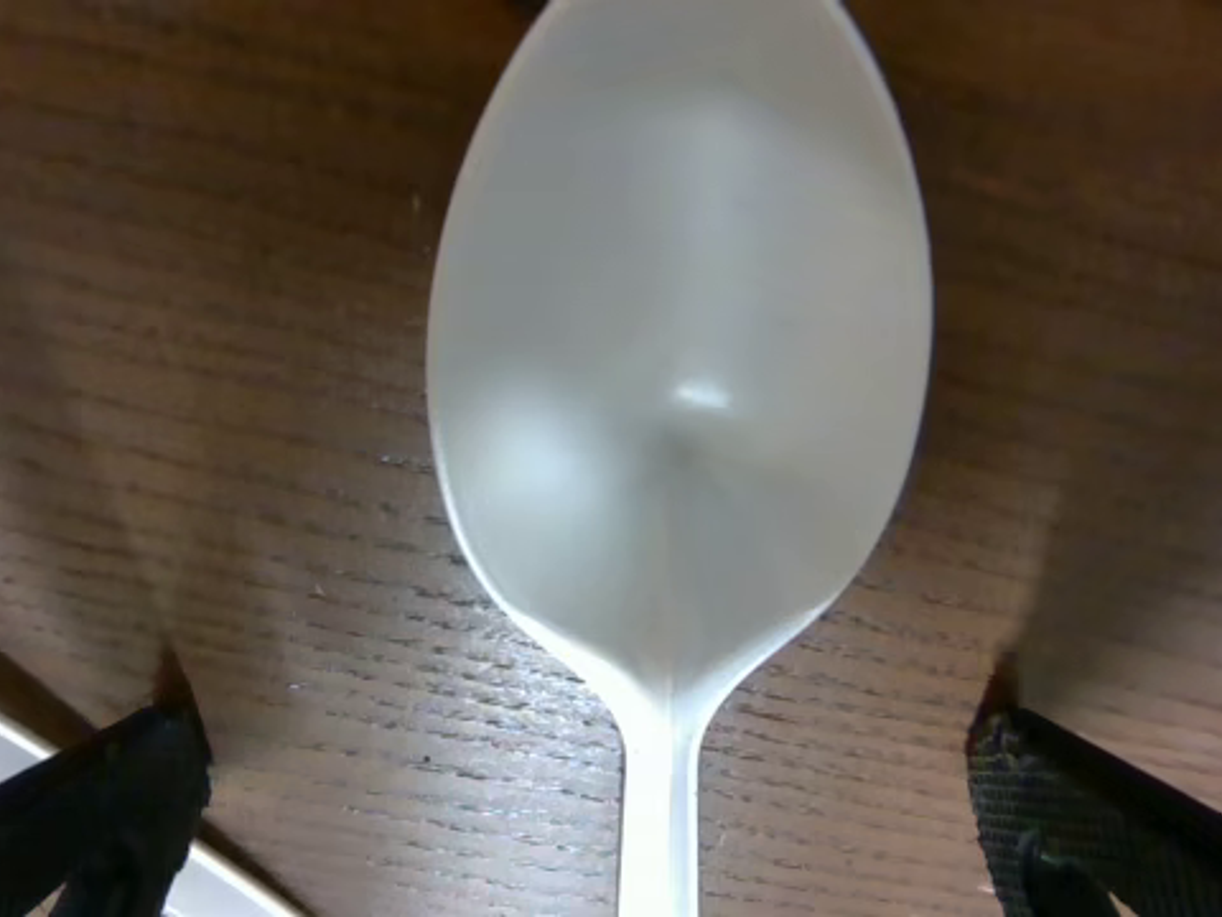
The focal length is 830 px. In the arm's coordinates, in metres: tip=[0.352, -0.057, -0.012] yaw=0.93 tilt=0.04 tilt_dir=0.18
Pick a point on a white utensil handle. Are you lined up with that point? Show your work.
White utensil handle: pixel (663, 747)
Going straight down, the gripper lands at: (568, 752)
Error right in the picture ≈ 0.010 m
Error up in the picture ≈ 0.009 m
Picture right, in the arm's axes = (cos(yaw), sin(yaw)) = (cos(0.93), sin(0.93)) = (0.598, 0.802)
Picture up, in the arm's axes = (-sin(yaw), cos(yaw)) = (-0.802, 0.598)
Move = error right * picture right + error up * picture up = 0.010 * (0.598, 0.802) + 0.009 * (-0.802, 0.598) = (-0.001, 0.013) m
Goal = tip + move = (0.352, -0.057) + (-0.001, 0.013) = (0.351, -0.044) m
Distance to move = sqrt((-0.001)^2 + 0.013^2) = 0.013 m
Lined up (within 0.02 m)? 0.013 < 0.02, so yes
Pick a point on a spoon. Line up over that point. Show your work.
Spoon: pixel (681, 314)
Going straight down, the gripper lands at: (568, 752)
Error right in the picture ≈ 0.009 m
Error up in the picture ≈ 0.054 m
Picture right, in the arm's axes = (cos(yaw), sin(yaw)) = (cos(0.93), sin(0.93)) = (0.598, 0.802)
Picture up, in the arm's axes = (-sin(yaw), cos(yaw)) = (-0.802, 0.598)
Move = error right * picture right + error up * picture up = 0.009 * (0.598, 0.802) + 0.054 * (-0.802, 0.598) = (-0.038, 0.040) m
Goal = tip + move = (0.352, -0.057) + (-0.038, 0.040) = (0.314, -0.017) m
Distance to move = sqrt((-0.038)^2 + 0.040^2) = 0.055 m
Lined up to begin with (within 0.02 m)? 0.055 >= 0.02, so no
